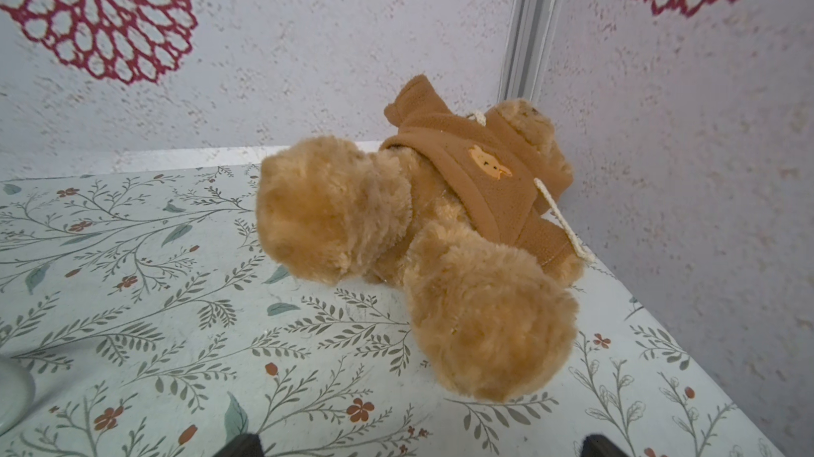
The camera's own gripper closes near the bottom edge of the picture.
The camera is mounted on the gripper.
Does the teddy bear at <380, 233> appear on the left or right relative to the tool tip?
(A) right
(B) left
(B)
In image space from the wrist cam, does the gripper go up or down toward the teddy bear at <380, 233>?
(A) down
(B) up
(B)
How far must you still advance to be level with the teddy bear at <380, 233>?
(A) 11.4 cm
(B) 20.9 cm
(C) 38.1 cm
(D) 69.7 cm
(A)
